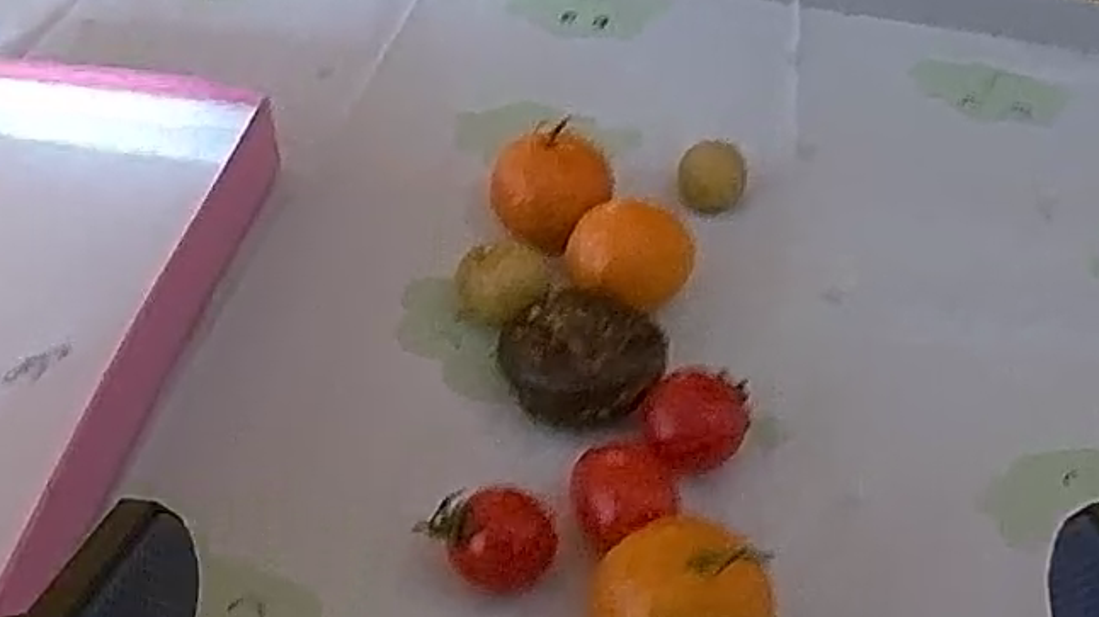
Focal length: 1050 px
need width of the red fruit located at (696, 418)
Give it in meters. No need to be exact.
0.03
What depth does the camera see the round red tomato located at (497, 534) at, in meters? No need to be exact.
0.23
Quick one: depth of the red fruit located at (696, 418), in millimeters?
258
